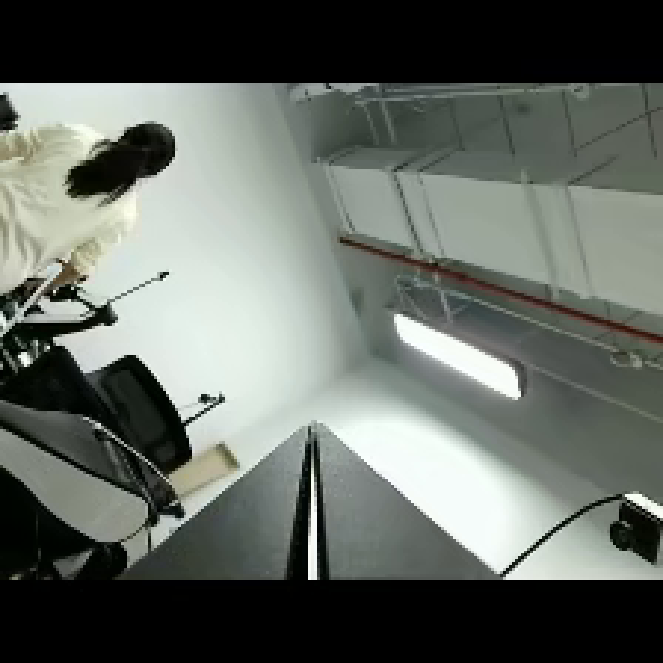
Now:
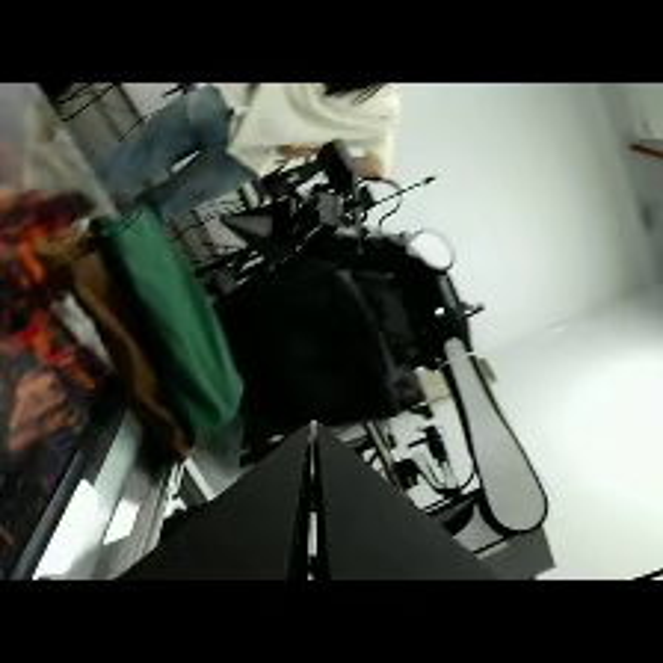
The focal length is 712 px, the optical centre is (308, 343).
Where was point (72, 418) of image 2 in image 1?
out of view
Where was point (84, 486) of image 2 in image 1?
out of view
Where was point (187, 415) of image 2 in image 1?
out of view
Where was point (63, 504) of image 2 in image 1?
out of view
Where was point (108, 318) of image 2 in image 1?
out of view
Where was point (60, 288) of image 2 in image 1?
out of view
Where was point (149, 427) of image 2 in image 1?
out of view
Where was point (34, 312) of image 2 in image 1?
out of view
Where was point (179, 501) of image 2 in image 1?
out of view
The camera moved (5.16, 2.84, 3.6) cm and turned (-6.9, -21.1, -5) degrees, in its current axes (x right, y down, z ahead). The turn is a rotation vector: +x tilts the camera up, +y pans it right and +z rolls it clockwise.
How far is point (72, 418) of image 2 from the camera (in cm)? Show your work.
In image 1: out of view, so can't triangulate
Estimated depth ≈ 74.0 cm
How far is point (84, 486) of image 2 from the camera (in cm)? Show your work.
In image 1: out of view, so can't triangulate
Estimated depth ≈ 70.5 cm
